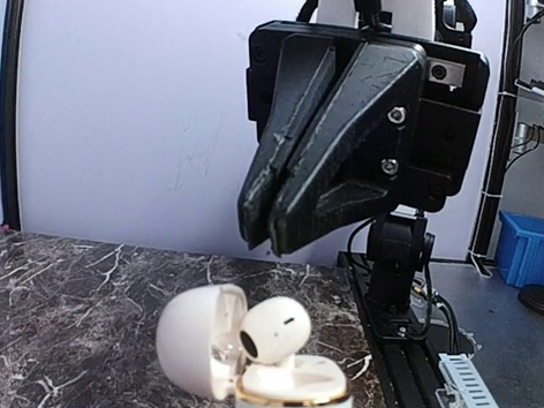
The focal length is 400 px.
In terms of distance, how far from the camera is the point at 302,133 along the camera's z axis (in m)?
0.114

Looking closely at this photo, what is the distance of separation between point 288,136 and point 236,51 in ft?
2.043

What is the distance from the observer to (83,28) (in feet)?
2.210

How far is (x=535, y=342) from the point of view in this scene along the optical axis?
0.456m

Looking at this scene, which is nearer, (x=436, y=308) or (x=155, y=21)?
(x=436, y=308)

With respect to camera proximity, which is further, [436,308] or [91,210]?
[91,210]

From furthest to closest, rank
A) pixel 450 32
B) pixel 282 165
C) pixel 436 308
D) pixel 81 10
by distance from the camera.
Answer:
1. pixel 81 10
2. pixel 436 308
3. pixel 450 32
4. pixel 282 165

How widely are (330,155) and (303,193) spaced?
1.4 centimetres

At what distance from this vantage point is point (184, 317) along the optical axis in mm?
71

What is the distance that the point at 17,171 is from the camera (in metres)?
0.755

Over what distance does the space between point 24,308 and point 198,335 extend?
50.6 cm

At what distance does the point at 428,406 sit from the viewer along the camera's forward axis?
34.8 cm

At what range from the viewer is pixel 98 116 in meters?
0.717

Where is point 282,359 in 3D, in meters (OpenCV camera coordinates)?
(0.002, 0.033, 0.081)

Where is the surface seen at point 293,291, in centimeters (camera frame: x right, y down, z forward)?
(3.2, 13.0, 58.4)

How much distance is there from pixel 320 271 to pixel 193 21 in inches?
19.84

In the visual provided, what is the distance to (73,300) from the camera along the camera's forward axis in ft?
1.596

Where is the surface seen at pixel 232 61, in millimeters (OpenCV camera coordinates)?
(-72, -256, 679)

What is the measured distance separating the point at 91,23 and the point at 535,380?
0.931 m

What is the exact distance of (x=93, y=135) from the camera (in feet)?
2.385

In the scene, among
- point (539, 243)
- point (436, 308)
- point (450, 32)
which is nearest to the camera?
point (450, 32)

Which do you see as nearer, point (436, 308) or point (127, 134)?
point (436, 308)

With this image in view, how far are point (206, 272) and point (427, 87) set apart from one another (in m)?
0.527
